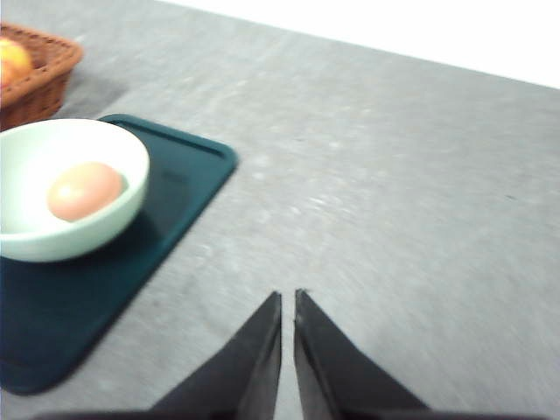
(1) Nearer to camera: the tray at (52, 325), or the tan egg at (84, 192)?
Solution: the tray
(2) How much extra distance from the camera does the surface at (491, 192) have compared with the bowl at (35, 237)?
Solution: approx. 166 millimetres
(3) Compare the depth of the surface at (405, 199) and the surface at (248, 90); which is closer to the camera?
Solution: the surface at (405, 199)
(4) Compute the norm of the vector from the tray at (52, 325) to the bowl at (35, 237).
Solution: approx. 64 millimetres
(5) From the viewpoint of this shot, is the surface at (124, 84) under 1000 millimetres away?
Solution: yep
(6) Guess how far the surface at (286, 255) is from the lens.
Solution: approx. 328 millimetres
